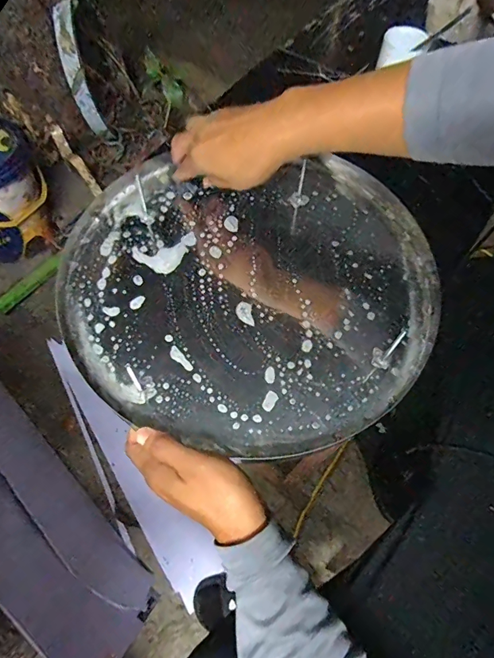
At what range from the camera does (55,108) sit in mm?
999

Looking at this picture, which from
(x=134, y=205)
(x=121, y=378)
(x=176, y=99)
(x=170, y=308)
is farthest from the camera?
(x=176, y=99)

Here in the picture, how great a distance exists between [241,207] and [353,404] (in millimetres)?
275

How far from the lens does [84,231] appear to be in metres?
0.473

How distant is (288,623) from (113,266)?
37.9 cm

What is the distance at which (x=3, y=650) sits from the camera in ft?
2.387

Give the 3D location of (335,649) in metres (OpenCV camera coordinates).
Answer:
(0.064, 0.233, 0.282)

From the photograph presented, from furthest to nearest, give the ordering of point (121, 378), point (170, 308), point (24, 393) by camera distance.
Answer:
point (24, 393), point (170, 308), point (121, 378)

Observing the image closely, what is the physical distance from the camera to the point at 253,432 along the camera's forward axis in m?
0.374

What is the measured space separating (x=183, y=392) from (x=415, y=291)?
0.277 m

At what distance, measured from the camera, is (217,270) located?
18.01 inches

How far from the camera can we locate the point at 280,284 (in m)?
0.453

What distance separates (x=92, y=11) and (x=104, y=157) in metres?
0.361

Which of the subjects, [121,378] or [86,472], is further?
[86,472]

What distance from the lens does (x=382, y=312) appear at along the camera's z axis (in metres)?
0.438

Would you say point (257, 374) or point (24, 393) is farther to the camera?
point (24, 393)

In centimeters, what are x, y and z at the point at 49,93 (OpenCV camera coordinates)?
(-48.2, -57.4, 98.1)

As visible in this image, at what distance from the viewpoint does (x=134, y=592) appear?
78.8 cm

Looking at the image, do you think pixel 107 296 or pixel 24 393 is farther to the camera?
pixel 24 393

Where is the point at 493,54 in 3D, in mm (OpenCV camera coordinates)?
(168, -187, 283)

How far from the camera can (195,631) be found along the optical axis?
0.795m

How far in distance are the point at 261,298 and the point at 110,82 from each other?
41.73 inches

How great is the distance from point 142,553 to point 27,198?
825 mm
